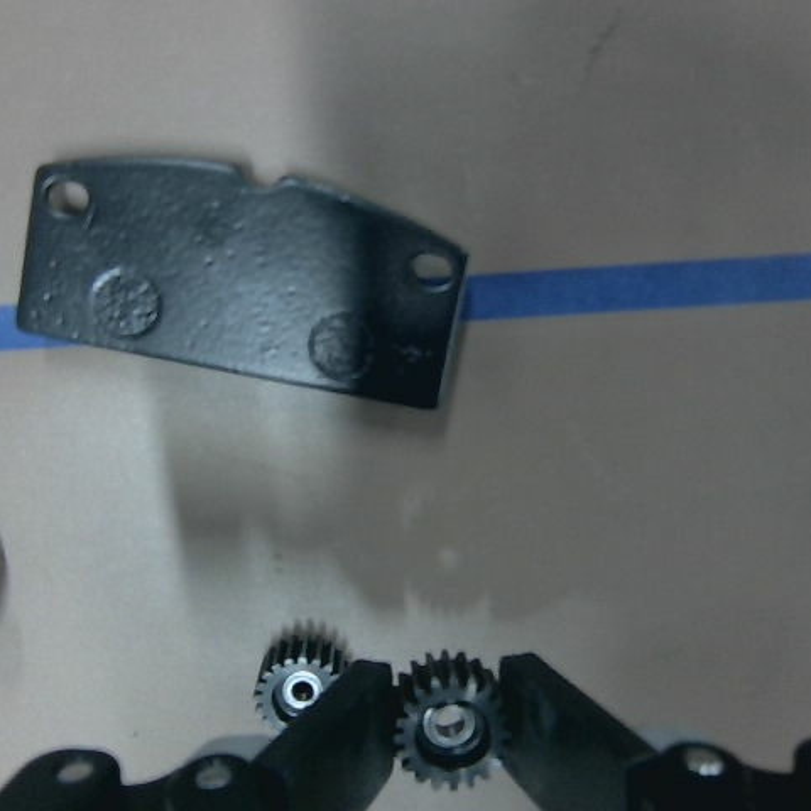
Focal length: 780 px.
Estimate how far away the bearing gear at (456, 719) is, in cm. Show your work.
Real size ≈ 1.8 cm
Edge pixels: (399, 719), (500, 719)
Size in pixels = 500 - 399 = 101 px
Distance = focal length * real size / size in pixels = 780 * 1.8 / 101 = 13.9 cm
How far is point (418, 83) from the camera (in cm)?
16.3
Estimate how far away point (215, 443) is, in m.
0.175
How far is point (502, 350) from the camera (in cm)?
17.3
